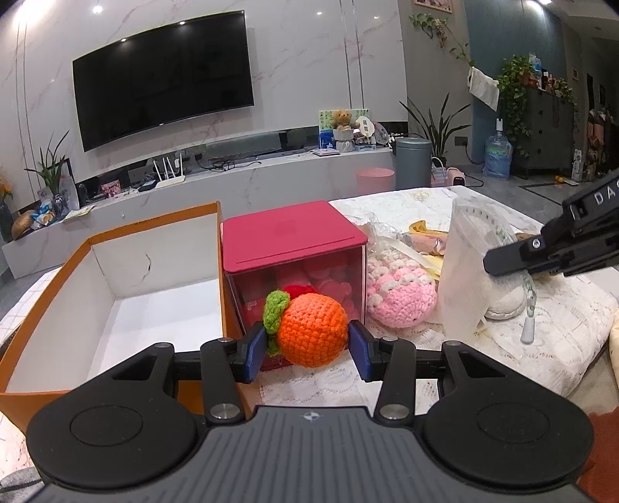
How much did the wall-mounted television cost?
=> The photo doesn't show what the television cost.
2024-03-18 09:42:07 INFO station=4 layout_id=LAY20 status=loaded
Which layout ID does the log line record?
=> LAY20
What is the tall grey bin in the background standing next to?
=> A pink bin
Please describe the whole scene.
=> A black gripper reaches over a table with a light cloth, where boxes, crocheted items and a clear plastic bag are gathered. Behind it is a living area with a marble-look wall, a long low ledge and several green plants. Part of another black robotic arm comes in from the right.
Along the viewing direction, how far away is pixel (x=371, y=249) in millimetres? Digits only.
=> 338
